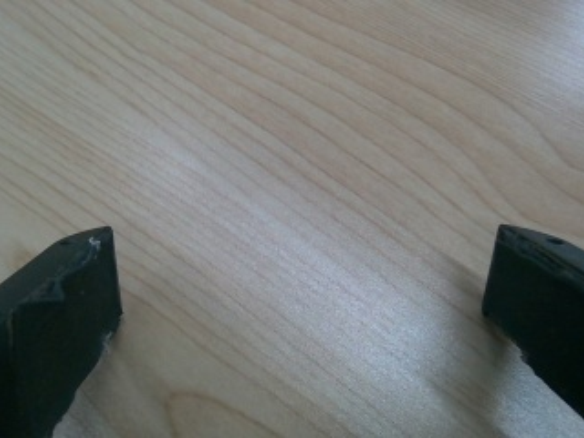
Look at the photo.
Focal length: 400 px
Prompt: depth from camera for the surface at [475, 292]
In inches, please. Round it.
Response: 4 inches.

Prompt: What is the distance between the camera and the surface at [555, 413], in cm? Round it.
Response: 9 centimetres or so.

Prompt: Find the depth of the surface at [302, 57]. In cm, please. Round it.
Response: It's about 14 centimetres away.

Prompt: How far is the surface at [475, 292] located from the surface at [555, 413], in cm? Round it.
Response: I'd say 3 centimetres.

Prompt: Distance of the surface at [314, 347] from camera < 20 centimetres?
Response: Yes.

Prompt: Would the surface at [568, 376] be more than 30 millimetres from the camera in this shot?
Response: Yes.

